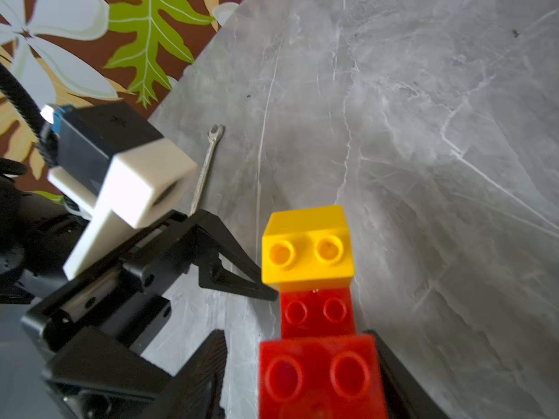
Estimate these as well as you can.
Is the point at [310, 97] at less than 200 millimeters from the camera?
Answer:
No.
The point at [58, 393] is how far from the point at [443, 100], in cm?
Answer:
29.7 centimeters.
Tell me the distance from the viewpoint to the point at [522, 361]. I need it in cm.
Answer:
12.5 centimeters.
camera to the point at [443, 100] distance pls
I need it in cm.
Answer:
19.4 centimeters.
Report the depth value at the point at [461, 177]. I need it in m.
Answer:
0.169 meters.
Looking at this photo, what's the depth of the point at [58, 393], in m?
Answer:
0.106 meters.
